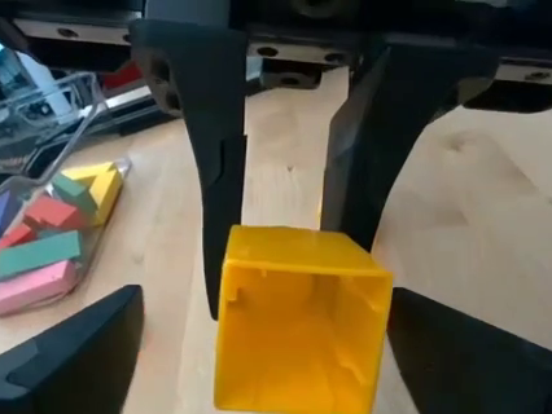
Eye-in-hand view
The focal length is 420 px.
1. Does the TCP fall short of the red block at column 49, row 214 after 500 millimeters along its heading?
no
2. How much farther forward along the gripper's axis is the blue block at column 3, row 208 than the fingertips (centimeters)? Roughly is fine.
30 centimeters
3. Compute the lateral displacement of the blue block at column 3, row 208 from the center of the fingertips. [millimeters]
left 236 millimeters
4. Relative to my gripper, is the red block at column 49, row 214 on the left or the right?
left
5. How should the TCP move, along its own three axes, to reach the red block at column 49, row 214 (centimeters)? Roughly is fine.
left 18 centimeters, down 6 centimeters and forward 28 centimeters
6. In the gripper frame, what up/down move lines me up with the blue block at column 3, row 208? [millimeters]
down 60 millimeters
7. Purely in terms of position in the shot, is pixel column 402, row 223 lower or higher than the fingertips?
higher
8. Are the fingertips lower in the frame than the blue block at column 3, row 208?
yes
